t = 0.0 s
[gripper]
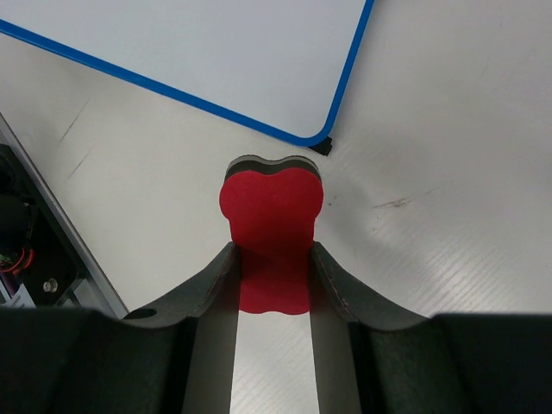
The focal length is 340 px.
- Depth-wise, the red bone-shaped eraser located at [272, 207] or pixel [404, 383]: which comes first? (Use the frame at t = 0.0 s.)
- pixel [404, 383]
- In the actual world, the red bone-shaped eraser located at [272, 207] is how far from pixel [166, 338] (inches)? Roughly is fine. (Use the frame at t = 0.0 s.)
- roughly 3 inches
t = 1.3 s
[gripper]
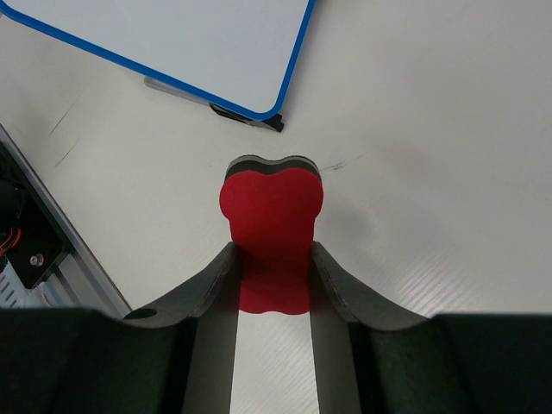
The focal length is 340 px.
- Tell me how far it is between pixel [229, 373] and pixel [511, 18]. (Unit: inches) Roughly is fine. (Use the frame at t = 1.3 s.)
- roughly 13 inches
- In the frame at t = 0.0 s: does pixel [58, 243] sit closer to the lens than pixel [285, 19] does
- no
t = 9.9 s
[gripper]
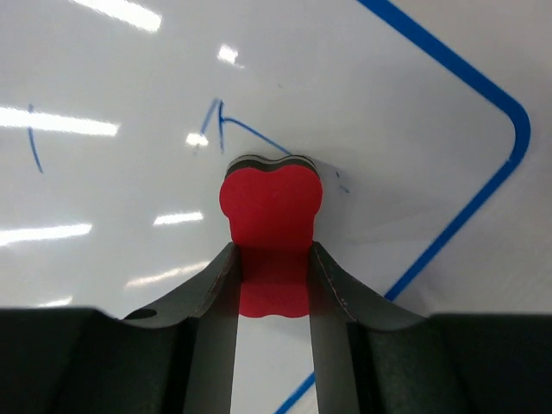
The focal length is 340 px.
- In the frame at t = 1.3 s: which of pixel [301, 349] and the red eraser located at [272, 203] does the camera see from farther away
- pixel [301, 349]
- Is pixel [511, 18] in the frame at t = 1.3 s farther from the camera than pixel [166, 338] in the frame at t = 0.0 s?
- yes
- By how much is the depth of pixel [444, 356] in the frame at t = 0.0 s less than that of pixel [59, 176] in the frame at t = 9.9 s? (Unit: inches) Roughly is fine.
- 5 inches
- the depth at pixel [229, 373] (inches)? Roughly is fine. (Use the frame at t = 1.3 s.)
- roughly 4 inches
